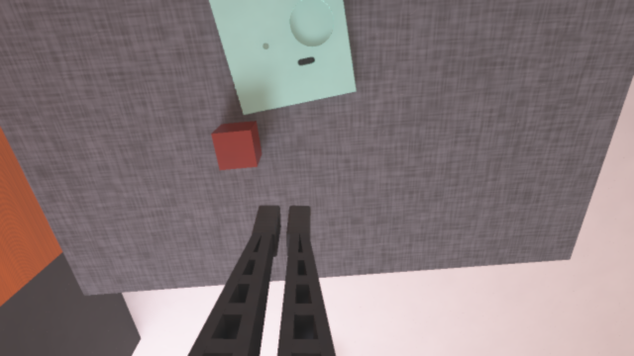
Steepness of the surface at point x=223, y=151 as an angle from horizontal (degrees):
0
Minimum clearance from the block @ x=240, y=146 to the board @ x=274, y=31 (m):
0.011
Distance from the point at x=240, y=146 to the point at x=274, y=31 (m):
0.136
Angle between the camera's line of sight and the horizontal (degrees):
66
